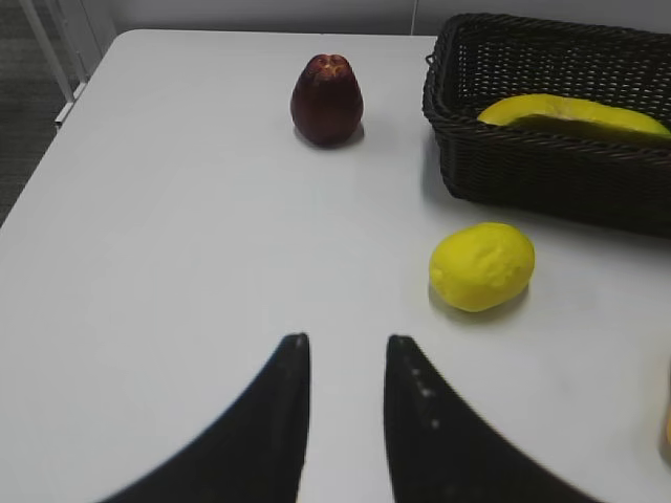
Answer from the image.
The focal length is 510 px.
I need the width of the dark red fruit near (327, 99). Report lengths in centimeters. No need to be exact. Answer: Probably around 7 centimeters.
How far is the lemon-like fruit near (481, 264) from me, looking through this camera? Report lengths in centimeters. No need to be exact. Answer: Looks like 34 centimeters.
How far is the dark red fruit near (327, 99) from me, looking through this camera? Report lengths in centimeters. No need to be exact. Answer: 47 centimeters.
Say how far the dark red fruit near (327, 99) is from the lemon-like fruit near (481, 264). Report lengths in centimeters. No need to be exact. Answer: That's roughly 21 centimeters.
